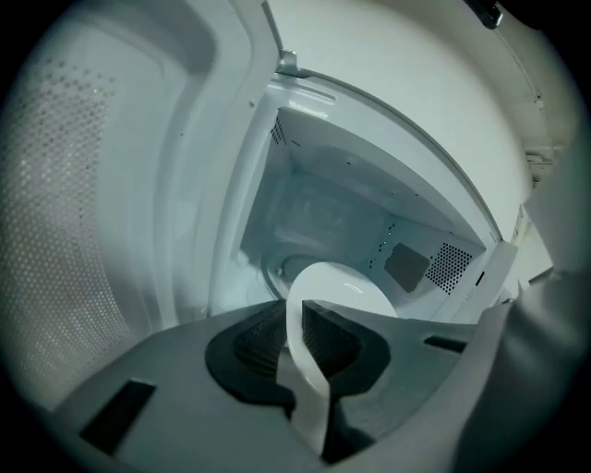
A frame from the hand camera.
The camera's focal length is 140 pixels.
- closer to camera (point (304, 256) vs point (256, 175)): point (256, 175)
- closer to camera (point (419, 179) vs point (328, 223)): point (419, 179)
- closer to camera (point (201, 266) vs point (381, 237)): point (201, 266)
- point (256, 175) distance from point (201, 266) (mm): 76
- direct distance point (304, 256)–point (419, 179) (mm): 263
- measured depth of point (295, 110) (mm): 74
